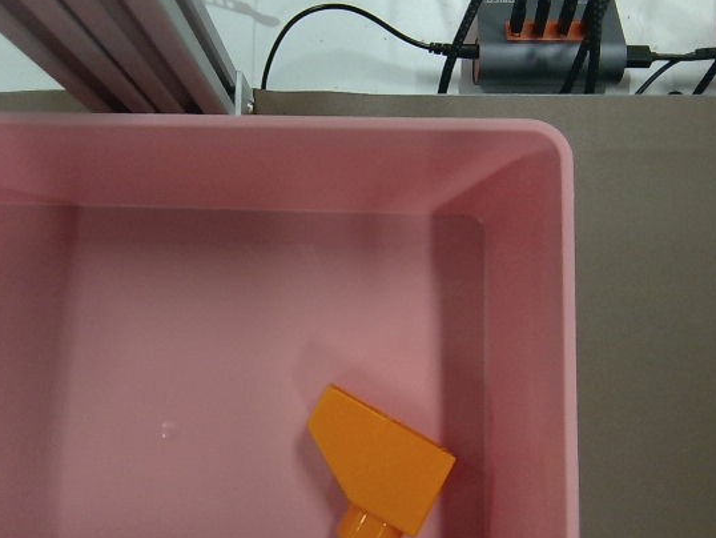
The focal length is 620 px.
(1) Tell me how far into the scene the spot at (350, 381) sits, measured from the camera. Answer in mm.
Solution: It's 298 millimeters away.
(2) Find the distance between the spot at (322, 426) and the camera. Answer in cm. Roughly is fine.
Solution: Close to 27 centimeters.
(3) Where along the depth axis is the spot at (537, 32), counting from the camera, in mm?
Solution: About 405 millimeters from the camera.
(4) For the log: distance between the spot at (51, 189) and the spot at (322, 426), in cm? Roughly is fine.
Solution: Estimated: 17 centimeters.
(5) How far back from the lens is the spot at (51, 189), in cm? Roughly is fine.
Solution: Its depth is about 29 centimeters.
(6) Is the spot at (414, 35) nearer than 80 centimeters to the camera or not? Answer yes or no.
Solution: yes
